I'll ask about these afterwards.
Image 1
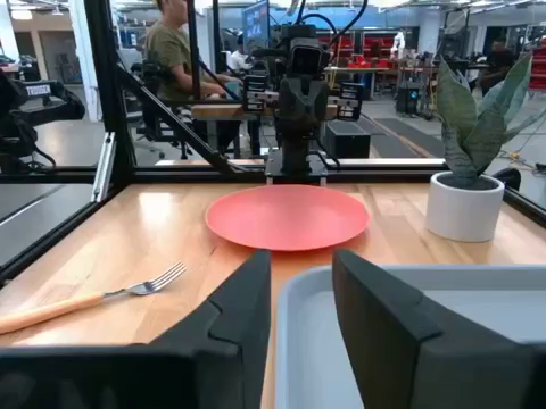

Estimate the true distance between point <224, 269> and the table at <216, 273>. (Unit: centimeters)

Around 1.2 cm

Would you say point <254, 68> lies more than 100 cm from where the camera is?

No

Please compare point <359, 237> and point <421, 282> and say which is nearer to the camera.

Point <421, 282>

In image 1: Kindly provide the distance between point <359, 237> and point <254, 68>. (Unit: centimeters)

Around 30.1 cm

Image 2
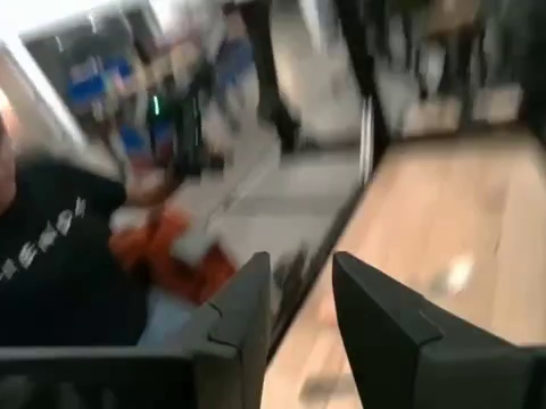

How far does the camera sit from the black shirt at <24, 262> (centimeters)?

Around 55.3 cm

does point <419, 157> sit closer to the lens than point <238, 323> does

No

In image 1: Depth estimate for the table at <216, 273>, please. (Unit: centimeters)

Around 42.6 cm

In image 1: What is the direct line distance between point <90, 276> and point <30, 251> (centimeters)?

Around 12.7 cm

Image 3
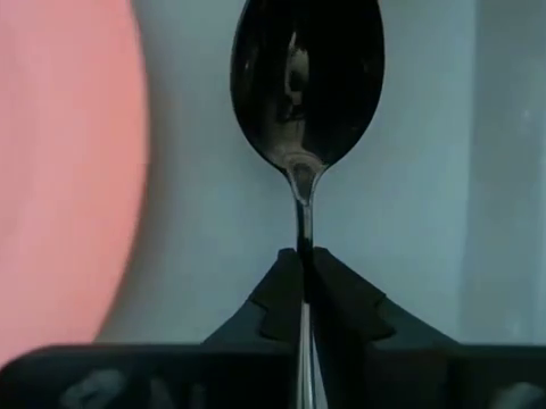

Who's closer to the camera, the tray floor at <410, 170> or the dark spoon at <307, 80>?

The dark spoon

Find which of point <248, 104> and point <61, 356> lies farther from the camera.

Point <248, 104>

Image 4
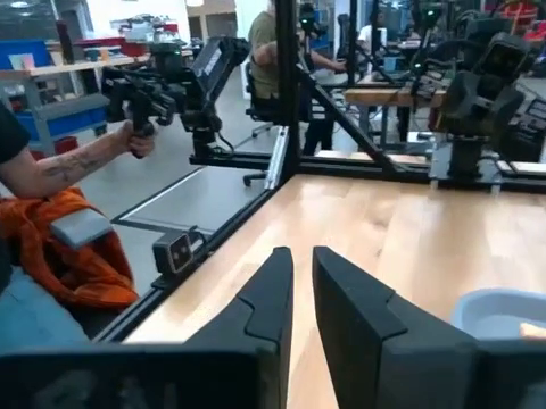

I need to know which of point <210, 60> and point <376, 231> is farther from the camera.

Point <210, 60>

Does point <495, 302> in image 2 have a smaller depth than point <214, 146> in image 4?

Yes

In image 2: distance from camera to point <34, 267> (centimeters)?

Around 55.9 cm

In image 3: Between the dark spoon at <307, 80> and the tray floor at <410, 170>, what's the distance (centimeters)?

Around 5.2 cm

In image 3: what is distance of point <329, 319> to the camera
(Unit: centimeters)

Around 8.1 cm

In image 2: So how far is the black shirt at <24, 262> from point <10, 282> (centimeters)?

Around 3.3 cm

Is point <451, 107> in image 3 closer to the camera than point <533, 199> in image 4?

Yes

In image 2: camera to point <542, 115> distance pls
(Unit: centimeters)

Around 39.0 cm

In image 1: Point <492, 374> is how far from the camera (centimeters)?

Around 4.2 cm

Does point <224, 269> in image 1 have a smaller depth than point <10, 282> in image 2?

Yes

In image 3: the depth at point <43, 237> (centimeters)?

Around 11.5 cm

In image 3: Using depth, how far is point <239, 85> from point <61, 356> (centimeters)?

Around 8.0 cm

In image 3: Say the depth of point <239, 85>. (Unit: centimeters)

Around 9.7 cm

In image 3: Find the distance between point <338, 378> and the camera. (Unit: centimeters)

Around 7.6 cm

